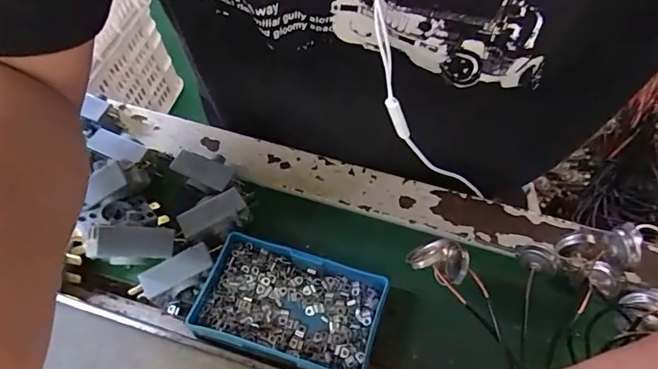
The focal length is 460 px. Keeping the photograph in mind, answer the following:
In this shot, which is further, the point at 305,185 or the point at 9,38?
the point at 305,185

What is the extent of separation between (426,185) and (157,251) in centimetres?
20.1

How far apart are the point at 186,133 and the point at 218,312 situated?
0.158 m

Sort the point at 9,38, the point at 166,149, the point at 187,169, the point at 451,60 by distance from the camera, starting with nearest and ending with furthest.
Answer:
the point at 9,38, the point at 451,60, the point at 187,169, the point at 166,149

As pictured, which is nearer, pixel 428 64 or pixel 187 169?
pixel 428 64

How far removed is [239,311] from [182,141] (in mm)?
155

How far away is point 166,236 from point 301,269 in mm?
93

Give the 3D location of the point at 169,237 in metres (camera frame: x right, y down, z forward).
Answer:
(-0.107, 0.036, 0.313)

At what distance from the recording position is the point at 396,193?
357mm

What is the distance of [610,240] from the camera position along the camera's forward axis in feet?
0.928

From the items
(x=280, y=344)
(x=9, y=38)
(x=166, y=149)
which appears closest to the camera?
(x=9, y=38)

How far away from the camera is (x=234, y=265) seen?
32.1 cm

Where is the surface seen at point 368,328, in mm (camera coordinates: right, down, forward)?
(26, 94, 299)

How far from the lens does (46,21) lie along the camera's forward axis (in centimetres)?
22.7

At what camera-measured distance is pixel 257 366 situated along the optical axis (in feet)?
0.921

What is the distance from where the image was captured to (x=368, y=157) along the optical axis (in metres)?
0.371

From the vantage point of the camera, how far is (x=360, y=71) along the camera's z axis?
359 millimetres

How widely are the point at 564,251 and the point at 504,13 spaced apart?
16.9cm

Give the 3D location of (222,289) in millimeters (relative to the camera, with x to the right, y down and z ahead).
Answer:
(-71, 71, 313)

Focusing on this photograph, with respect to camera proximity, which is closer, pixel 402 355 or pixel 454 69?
pixel 454 69

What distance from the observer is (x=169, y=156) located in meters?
0.378

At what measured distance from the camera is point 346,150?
372mm

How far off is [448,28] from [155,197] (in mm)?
245
